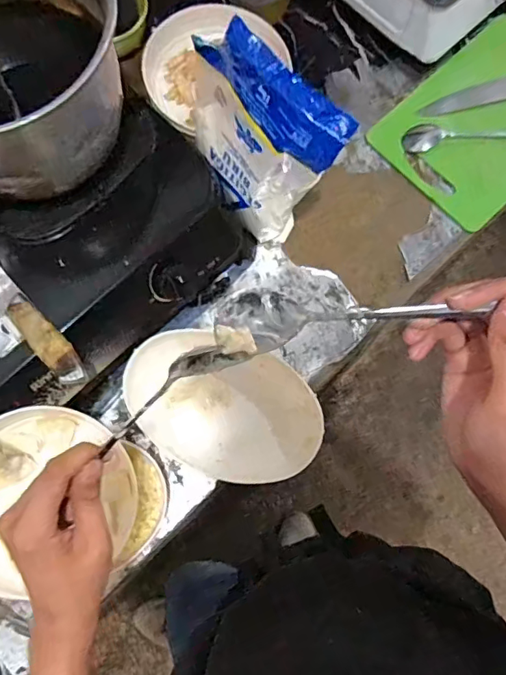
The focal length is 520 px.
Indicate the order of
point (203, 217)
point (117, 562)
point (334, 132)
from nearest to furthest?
point (334, 132)
point (117, 562)
point (203, 217)

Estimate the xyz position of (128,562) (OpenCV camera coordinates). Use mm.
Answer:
(-138, 251, 553)

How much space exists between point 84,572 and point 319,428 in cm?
31.8

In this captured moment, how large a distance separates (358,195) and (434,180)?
0.338 ft

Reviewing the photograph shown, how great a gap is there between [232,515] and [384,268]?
890mm

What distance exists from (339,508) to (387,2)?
3.680 ft

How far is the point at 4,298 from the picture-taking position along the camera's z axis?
553 mm

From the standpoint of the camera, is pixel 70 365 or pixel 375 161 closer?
pixel 70 365

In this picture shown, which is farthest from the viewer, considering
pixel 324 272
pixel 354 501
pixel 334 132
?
pixel 354 501

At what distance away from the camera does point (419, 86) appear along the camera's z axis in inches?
29.93

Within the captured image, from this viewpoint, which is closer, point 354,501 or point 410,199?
point 410,199

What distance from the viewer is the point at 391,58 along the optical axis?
0.771 meters

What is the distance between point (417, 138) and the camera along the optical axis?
74.2 cm

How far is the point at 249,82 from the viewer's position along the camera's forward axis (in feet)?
1.664

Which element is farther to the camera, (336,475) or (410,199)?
(336,475)

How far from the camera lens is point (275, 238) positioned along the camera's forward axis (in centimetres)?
68.6

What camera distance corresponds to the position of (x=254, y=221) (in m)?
0.653

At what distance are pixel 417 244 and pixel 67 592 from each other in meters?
0.576

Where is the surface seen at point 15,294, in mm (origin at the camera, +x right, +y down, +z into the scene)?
(-251, -43, 555)

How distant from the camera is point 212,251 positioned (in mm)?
630

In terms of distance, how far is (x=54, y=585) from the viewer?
319 mm

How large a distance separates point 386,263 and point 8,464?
51.3 centimetres

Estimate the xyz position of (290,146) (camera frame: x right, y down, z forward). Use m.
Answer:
(0.036, -0.179, 0.511)
